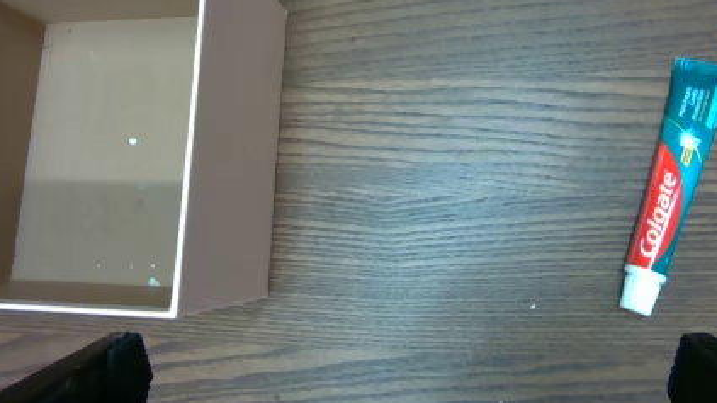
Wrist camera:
Range to the surface at (x=223, y=320)? Write numbers in words. Thirty-five centimetres
Identify the one closer to the camera: the surface at (x=556, y=114) or the surface at (x=180, y=179). The surface at (x=556, y=114)
Next, the distance between the surface at (x=223, y=320) and the surface at (x=661, y=366). Write numbers in words. Twenty-five centimetres
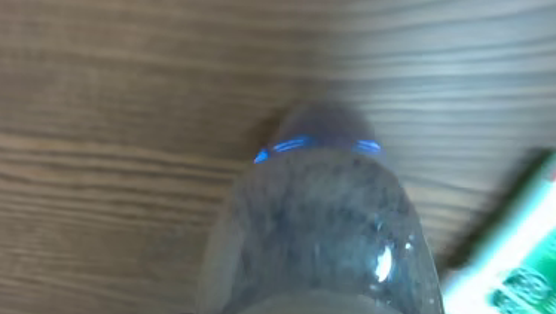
Range to the surface at (x=88, y=72)? Write numbers in words. Twenty-three centimetres
Next, the distance between the surface at (x=491, y=307) and the surface at (x=311, y=12). Write numbers in words. Fifteen centimetres
